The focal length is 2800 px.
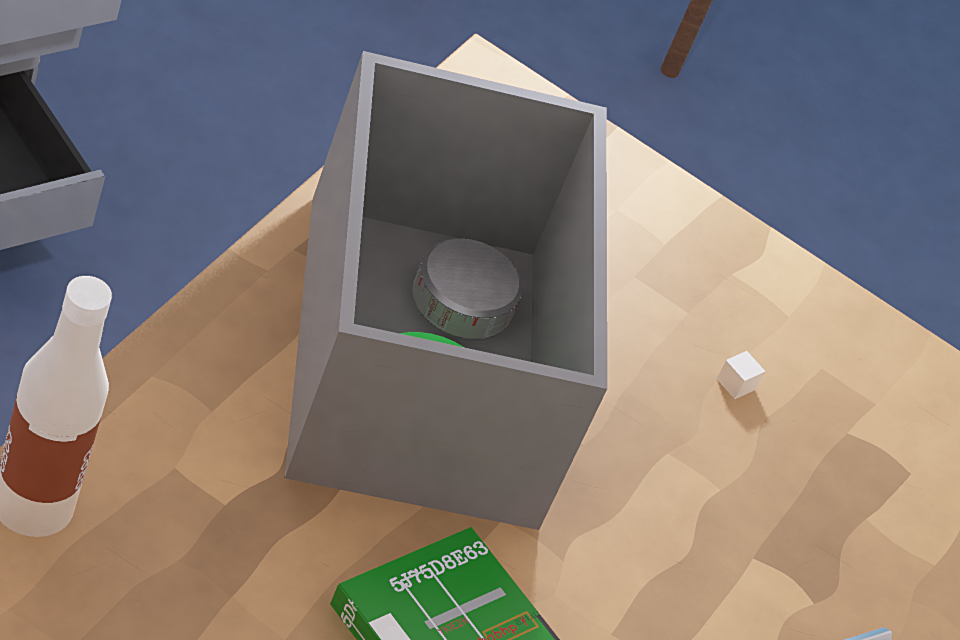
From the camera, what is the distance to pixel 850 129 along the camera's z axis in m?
3.999

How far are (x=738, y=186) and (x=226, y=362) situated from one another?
178.3 centimetres

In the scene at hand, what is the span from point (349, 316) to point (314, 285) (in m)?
0.183

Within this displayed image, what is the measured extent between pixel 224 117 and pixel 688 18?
68.2 cm

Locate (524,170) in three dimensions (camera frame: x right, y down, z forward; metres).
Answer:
(0.036, -0.121, 2.267)

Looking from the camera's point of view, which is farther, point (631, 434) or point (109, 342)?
point (109, 342)

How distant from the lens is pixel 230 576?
2.032 metres

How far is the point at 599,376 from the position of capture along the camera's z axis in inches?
79.90

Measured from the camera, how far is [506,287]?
2.253 meters

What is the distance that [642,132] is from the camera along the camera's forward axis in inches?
152.29

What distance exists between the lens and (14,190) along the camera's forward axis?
3.319 m

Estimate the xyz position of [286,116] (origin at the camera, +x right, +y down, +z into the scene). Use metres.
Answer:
(-0.255, -0.268, 3.690)

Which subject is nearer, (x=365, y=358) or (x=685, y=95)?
(x=365, y=358)

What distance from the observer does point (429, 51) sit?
12.650ft

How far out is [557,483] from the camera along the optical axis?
2.102 m

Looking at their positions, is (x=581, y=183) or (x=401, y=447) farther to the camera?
(x=581, y=183)

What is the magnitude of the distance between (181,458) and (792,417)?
52.3 cm

